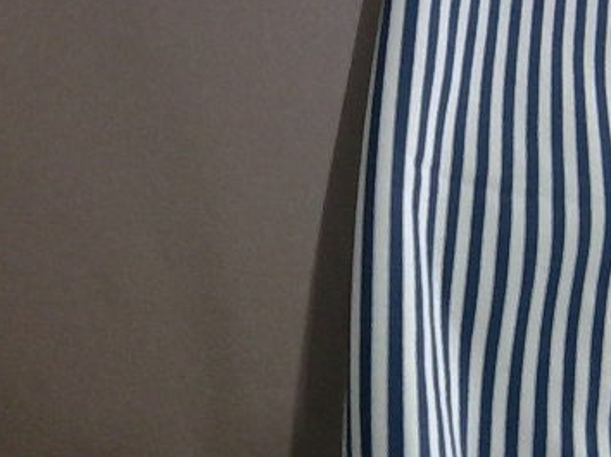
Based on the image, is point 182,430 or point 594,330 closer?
point 182,430

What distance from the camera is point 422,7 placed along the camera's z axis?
0.642 ft

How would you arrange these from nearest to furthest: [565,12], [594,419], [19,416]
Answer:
[19,416]
[594,419]
[565,12]

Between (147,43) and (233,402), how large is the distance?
0.078 m

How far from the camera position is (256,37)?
0.600 ft

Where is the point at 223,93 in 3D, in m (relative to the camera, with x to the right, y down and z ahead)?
(-0.018, -0.029, 0.178)

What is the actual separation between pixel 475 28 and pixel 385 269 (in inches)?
2.71

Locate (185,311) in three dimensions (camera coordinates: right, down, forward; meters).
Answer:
(-0.025, 0.017, 0.168)

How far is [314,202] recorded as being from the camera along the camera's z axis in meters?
0.179

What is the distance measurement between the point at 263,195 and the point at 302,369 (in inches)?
1.53

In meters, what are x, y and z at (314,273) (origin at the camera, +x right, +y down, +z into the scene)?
(0.002, 0.010, 0.176)

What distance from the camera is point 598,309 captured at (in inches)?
7.54

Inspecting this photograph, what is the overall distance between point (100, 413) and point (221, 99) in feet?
0.231

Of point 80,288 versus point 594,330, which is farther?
point 594,330

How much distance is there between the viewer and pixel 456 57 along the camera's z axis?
197 mm

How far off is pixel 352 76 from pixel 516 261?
2.30 inches

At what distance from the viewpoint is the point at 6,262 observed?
6.33 inches

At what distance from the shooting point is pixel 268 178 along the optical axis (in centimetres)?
17.8

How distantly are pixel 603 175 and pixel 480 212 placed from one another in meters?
0.036

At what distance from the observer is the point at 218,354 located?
168mm

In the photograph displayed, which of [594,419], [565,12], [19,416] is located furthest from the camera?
[565,12]

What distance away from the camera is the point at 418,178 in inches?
7.32
